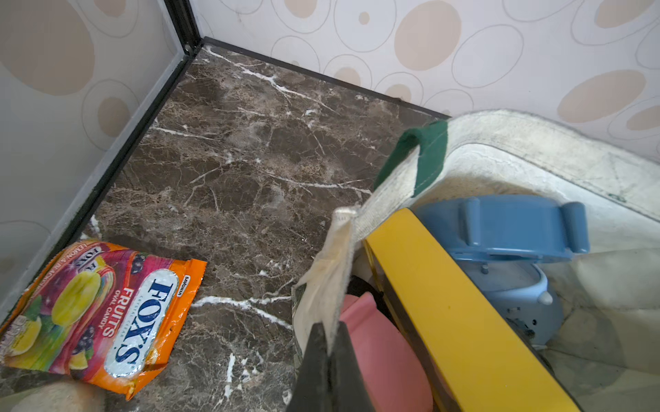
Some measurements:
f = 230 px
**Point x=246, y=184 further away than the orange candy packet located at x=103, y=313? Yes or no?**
yes

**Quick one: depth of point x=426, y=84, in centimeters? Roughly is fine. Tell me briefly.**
The distance from the camera to point x=426, y=84 is 46 cm.

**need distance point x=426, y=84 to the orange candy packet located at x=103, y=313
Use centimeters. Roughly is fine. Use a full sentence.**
In the real scene, point x=426, y=84 and the orange candy packet located at x=103, y=313 are separated by 59 cm, point to point.

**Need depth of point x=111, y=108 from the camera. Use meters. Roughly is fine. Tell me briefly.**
The distance from the camera to point x=111, y=108 is 0.36 m.

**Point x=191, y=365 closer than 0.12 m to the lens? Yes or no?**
no

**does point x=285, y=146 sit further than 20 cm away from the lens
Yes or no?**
yes

